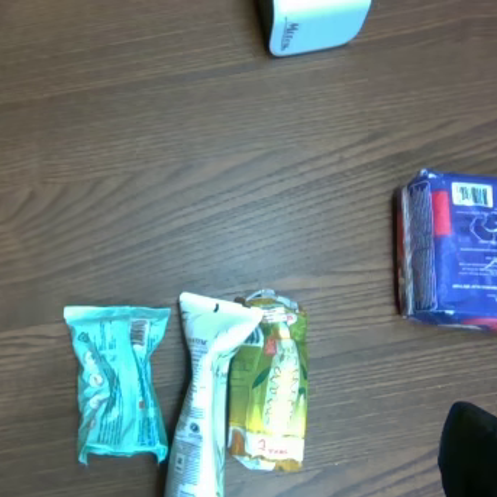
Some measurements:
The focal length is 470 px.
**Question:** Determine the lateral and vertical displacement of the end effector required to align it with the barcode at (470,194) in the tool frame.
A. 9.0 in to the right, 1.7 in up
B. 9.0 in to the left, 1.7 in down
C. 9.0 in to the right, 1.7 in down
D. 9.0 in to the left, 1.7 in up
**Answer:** C

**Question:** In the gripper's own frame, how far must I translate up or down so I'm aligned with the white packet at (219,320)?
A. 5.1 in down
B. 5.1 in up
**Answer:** A

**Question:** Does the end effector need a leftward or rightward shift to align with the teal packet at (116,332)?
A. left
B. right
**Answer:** A

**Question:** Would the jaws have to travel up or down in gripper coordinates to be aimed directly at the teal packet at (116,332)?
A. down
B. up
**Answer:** A

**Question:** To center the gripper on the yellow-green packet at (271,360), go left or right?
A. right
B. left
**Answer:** A

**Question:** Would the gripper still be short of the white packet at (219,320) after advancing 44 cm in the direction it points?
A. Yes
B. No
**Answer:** B

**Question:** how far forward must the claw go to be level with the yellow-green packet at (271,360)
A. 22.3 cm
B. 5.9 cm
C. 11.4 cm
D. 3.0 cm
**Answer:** A

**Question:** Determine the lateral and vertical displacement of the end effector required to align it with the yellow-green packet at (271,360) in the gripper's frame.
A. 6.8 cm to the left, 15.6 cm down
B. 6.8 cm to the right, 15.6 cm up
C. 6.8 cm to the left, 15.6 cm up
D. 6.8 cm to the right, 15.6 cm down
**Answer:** D

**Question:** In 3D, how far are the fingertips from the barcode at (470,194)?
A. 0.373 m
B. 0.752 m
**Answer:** A

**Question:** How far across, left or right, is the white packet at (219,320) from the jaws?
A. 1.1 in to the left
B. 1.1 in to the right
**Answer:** B

